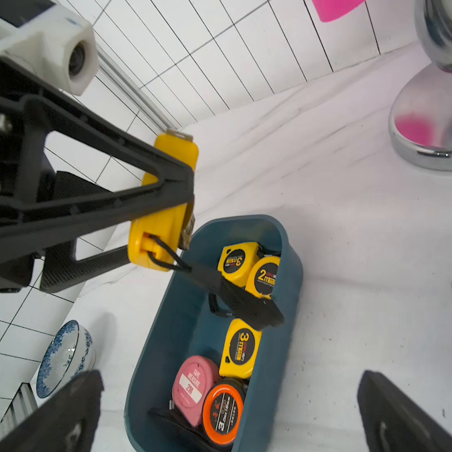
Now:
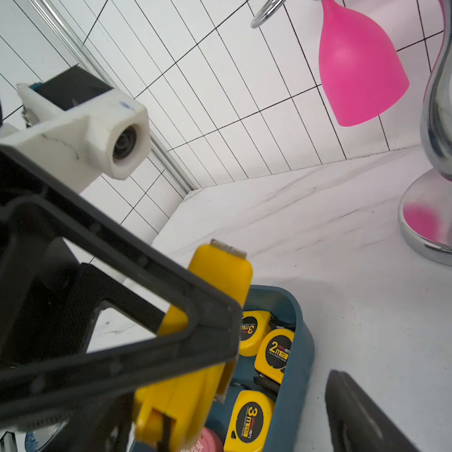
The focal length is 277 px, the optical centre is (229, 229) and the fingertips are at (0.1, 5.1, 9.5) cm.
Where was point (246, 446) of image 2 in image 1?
[239, 368]
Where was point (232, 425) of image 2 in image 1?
[226, 351]
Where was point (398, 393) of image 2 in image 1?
[386, 303]
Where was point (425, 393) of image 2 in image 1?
[413, 299]
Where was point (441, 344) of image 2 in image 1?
[431, 251]
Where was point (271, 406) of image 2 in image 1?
[261, 330]
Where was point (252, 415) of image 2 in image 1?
[244, 340]
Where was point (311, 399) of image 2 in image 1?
[301, 320]
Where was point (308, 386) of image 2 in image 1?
[297, 308]
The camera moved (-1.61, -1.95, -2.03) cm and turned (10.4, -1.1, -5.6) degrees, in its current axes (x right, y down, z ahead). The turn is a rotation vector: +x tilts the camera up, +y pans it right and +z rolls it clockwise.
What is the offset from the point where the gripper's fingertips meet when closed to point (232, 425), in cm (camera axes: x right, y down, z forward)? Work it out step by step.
In image 1: (226, 351)
Lens distortion: small
Without the rotation = (226, 351) rotated by (-10.4, 1.1, 5.6) degrees = (216, 416)
Shift in x = 216 − 232 = -16 px
Pixels from centre = 216 − 229 = -13 px
Depth = (focal length × move right − pixels from centre × move ahead) ÷ shift = (277 × (-1.61) − (-13) × (-2.03)) ÷ (-16) = (-445.97 − 26.39) ÷ (-16) = -472.36 ÷ (-16) = 29.5 cm
Right of the camera ≈ 0.4 cm
Down from the camera ≈ 19.5 cm
Offset = (right, down, depth) − fingertips = (0.4, 19.5, 29.5) − (0.1, 5.1, 9.5) = (0.3, 14.4, 20.0) cm
Between the fingers? no
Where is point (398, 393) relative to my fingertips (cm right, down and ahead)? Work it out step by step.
In image 1: (386, 303)
Lens distortion: small, but non-square pixels can throw off triangulation
Estimated depth ≈ 25.2 cm
Right of the camera ≈ 15.5 cm
Down from the camera ≈ 14.0 cm
Offset = (right, down, depth) − fingertips = (15.5, 14.0, 25.2) − (0.1, 5.1, 9.5) = (15.4, 8.9, 15.7) cm
Between the fingers? no
